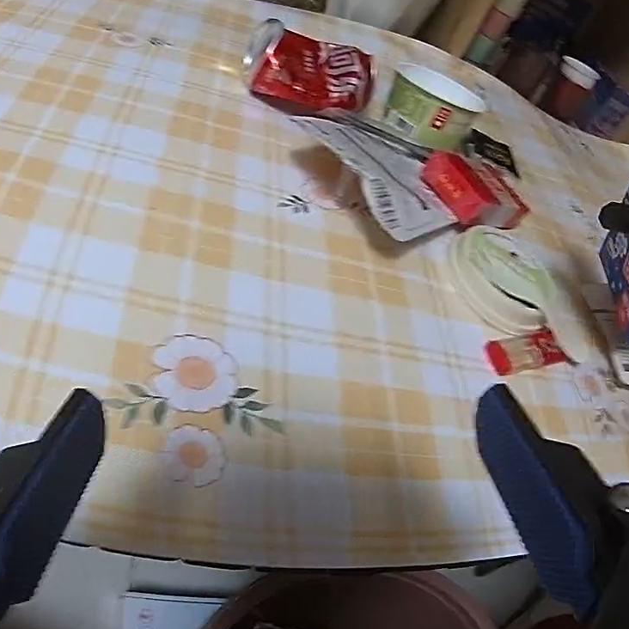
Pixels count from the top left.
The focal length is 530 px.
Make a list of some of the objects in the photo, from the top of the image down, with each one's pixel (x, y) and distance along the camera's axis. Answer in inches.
red soda can: [282, 64], 15.0 in
green paper cup: [425, 106], 15.9 in
red small box: [476, 192], 14.0 in

